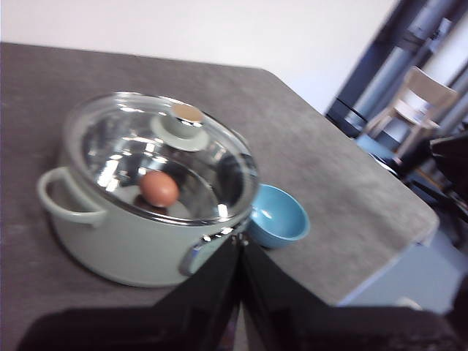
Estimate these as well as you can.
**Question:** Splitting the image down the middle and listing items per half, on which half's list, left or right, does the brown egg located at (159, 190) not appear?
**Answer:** right

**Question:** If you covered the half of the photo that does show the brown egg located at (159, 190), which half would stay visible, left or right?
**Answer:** right

